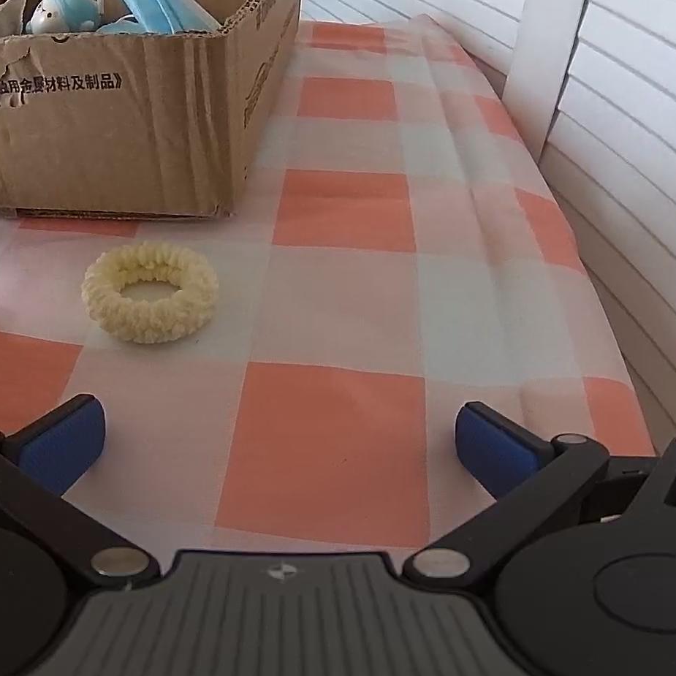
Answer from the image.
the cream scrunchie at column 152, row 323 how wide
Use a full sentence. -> Measured across, the cream scrunchie at column 152, row 323 comes to 4.6 centimetres.
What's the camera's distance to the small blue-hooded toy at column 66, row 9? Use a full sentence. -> The small blue-hooded toy at column 66, row 9 has a depth from the camera of 31.6 centimetres.
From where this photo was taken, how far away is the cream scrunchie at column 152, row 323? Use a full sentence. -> From where the picture was taken, the cream scrunchie at column 152, row 323 is about 16.8 centimetres away.
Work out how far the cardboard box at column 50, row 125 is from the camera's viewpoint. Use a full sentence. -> The cardboard box at column 50, row 125 sits 18.5 centimetres from the camera.
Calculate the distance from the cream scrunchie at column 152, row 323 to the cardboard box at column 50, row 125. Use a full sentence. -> The Euclidean distance from the cream scrunchie at column 152, row 323 to the cardboard box at column 50, row 125 measures 8.7 centimetres.
